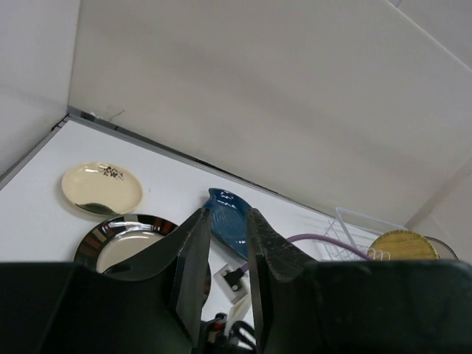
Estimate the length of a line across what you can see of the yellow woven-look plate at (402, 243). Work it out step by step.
True span ≈ 14.7 cm
Opposite edges: (371, 245), (431, 244)
Apparent span = √((431 - 371)² + (245 - 244)²) = 60 px
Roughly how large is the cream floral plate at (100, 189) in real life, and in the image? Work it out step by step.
True span ≈ 15.1 cm
Opposite edges: (61, 182), (142, 194)
Apparent span = √((142 - 61)² + (194 - 182)²) = 82 px
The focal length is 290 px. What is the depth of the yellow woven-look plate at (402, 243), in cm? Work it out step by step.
Distance = focal length × true span / apparent span = 290 × 14.7 / 60 = 71.0 cm
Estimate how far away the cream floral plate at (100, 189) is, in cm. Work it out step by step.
Distance = focal length × true span / apparent span = 290 × 15.1 / 82 = 53.4 cm
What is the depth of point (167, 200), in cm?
64.7
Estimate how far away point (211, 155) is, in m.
0.839
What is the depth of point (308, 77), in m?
0.728
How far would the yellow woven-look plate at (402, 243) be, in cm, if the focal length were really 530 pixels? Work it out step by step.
Distance = focal length × true span / apparent span = 530 × 14.7 / 60 = 129.8 cm
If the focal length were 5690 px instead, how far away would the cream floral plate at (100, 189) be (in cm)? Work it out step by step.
Distance = focal length × true span / apparent span = 5690 × 15.1 / 82 = 1047.8 cm
